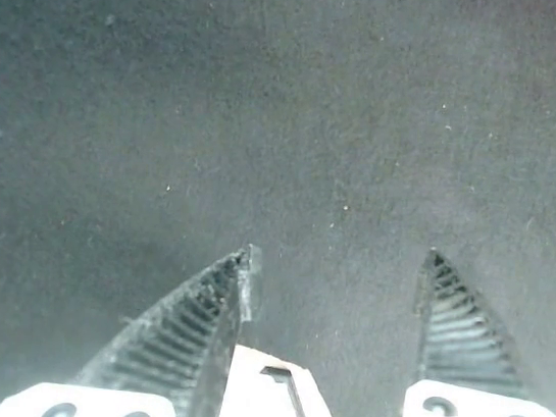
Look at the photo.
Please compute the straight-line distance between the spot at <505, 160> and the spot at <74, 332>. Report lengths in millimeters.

217 millimeters

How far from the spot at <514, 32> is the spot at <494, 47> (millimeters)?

11 millimeters

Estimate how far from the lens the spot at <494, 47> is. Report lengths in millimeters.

199 millimeters

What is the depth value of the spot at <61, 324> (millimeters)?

221 millimeters

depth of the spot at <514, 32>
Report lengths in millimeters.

197 millimeters

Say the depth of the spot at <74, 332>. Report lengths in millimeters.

222 millimeters

